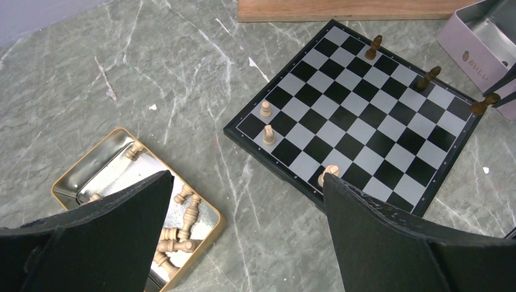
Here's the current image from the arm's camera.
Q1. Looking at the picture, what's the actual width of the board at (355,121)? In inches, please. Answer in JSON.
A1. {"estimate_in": 11.0}

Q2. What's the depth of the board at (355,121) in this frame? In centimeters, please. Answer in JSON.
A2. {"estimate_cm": 38.4}

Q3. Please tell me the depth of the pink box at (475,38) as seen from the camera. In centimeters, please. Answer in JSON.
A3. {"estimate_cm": 39.8}

